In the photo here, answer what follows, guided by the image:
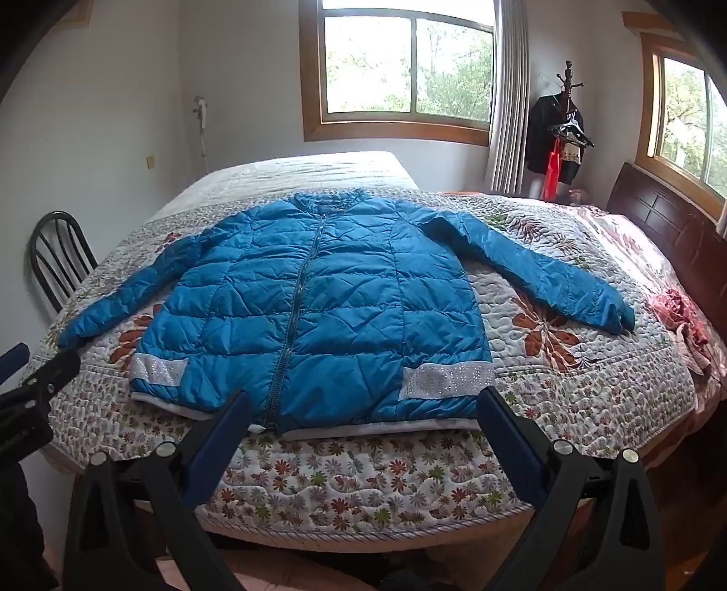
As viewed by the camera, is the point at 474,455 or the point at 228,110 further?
the point at 228,110

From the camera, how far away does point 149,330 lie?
297 millimetres

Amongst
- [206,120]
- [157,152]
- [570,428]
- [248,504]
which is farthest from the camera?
[206,120]

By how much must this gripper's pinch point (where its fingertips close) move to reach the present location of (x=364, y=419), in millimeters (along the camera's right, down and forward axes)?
(0, 63, 109)

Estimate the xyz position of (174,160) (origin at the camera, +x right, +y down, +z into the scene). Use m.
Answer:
(-1.413, -1.118, 1.504)

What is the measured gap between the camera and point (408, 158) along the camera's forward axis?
1956 millimetres

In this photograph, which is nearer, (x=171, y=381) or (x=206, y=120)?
(x=171, y=381)

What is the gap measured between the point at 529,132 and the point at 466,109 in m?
0.558

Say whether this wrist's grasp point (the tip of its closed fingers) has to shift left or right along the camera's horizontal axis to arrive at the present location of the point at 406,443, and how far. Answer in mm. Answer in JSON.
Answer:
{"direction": "right", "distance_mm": 38}

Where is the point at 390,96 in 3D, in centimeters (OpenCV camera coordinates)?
(20.9, -166.6, 170.1)

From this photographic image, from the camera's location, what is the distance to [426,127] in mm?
1799

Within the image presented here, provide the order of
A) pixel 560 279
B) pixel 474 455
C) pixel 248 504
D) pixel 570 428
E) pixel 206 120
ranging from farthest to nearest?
pixel 206 120
pixel 560 279
pixel 570 428
pixel 474 455
pixel 248 504

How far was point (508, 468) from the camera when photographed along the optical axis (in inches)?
3.09

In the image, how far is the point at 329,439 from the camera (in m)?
0.232

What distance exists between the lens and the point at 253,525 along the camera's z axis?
0.563 feet

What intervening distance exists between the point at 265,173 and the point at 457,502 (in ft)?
4.014

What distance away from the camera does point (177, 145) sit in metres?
1.500

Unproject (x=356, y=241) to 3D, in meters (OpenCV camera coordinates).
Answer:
(-0.011, -0.113, 0.454)

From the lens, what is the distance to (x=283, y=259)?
420mm

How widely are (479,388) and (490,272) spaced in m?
0.242

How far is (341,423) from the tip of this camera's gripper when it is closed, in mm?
124

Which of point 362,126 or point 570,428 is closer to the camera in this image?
point 570,428

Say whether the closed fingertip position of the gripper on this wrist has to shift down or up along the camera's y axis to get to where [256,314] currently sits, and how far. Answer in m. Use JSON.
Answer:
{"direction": "up", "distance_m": 0.030}

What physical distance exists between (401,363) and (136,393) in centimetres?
30.8

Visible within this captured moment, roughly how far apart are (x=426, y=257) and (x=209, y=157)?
214.3cm

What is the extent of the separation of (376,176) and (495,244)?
583 mm

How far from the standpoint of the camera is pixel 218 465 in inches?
2.96
